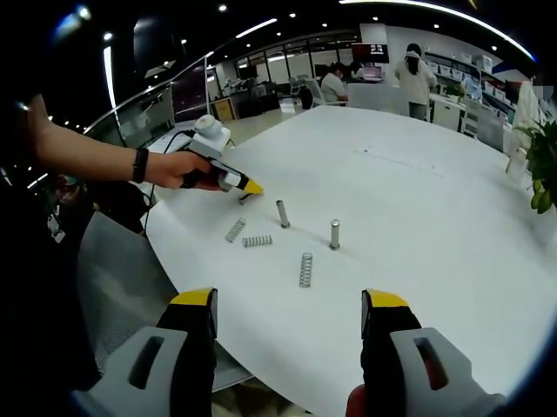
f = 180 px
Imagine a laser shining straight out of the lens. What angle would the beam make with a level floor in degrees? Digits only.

41

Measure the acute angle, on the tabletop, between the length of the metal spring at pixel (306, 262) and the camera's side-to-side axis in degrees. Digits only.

80

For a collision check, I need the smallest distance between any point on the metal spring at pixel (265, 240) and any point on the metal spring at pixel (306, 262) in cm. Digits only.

6

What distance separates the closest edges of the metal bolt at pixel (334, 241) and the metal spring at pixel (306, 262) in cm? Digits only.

3

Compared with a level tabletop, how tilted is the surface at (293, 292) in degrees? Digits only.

0

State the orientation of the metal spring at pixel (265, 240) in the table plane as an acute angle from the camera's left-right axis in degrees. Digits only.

2

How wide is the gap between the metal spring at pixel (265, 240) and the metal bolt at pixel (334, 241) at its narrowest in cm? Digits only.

10

